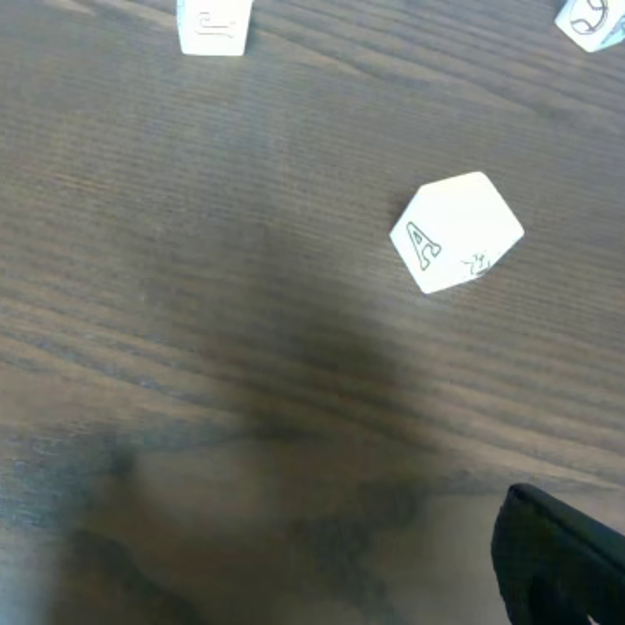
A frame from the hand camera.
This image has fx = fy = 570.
(1) Supposing the image were spun a quarter turn four times, would the block at column 457, row 231 lie to the left or right of the cube at column 217, row 28?
Solution: right
(2) Suppose a fan blew on the cube at column 217, row 28 from the side that faces the centre of the picture. Which way would it get pushed, right or left?
Solution: left
(3) Which direction, right or left, in the camera's frame, would you tell someone to slide the block at column 457, row 231 so it sits level with the gripper side to side?
Solution: left
